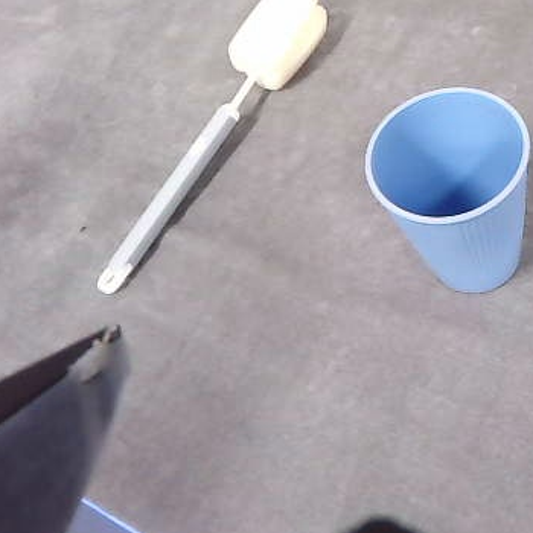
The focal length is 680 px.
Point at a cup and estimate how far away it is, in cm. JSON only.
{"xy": [446, 157], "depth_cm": 40.2}
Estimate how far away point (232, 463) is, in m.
0.399
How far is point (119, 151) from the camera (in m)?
0.565
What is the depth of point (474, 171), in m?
0.407
